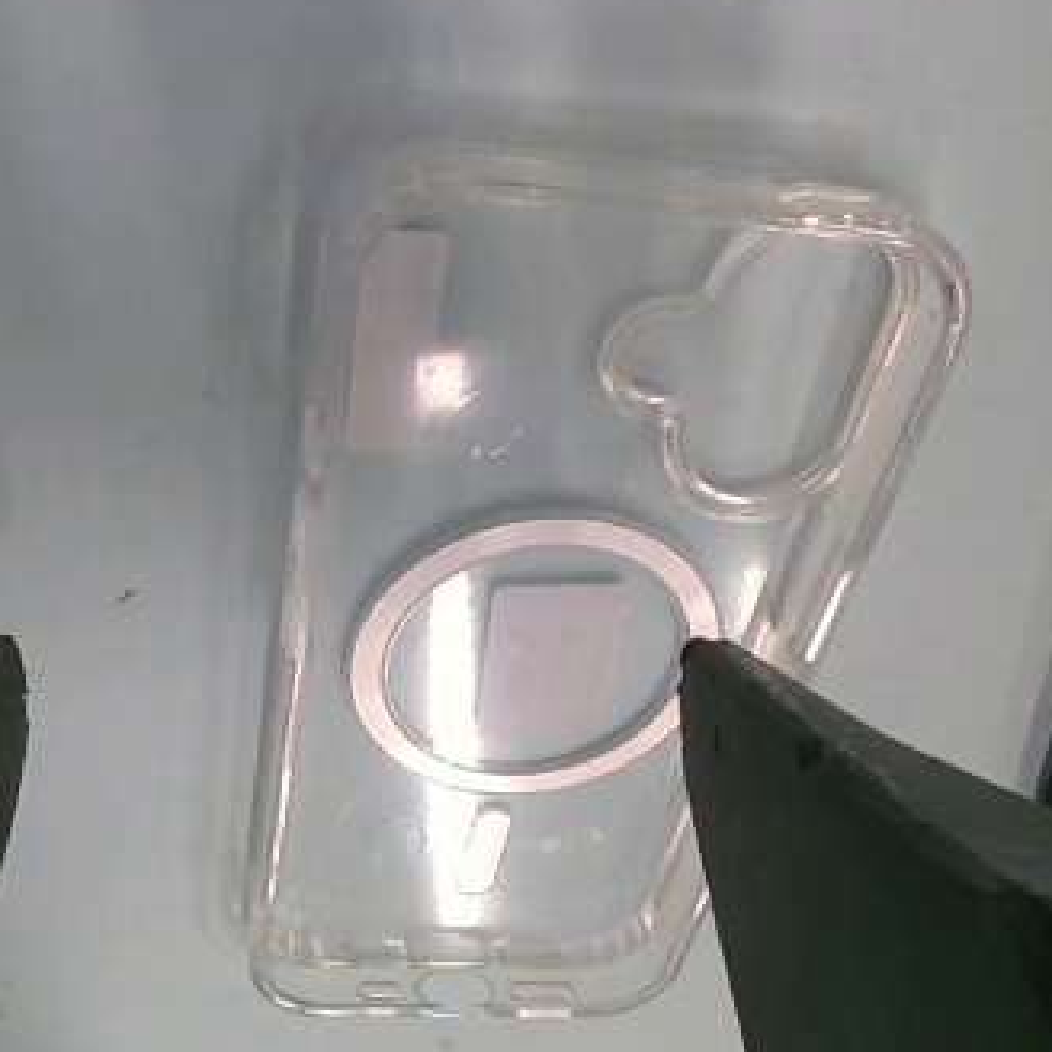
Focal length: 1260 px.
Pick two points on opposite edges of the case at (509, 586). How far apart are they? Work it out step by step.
Physical size ≈ 8.1 cm
Edges: (288, 570), (835, 612)
Apparent size = sqrt((835 - 288)^2 + (612 - 570)^2) = 549 px
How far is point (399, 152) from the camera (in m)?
0.141
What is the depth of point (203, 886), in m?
0.209
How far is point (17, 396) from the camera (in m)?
0.154
